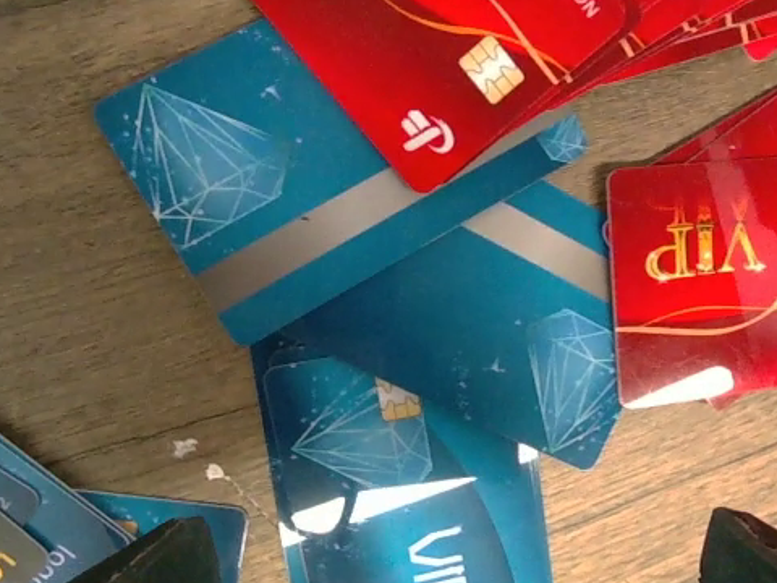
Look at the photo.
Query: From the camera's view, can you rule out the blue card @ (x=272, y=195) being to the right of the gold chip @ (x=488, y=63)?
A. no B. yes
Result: B. yes
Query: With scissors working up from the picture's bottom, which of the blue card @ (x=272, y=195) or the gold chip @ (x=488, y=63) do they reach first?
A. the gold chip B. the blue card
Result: B. the blue card
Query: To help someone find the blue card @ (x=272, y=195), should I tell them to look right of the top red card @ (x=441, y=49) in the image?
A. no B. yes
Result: A. no
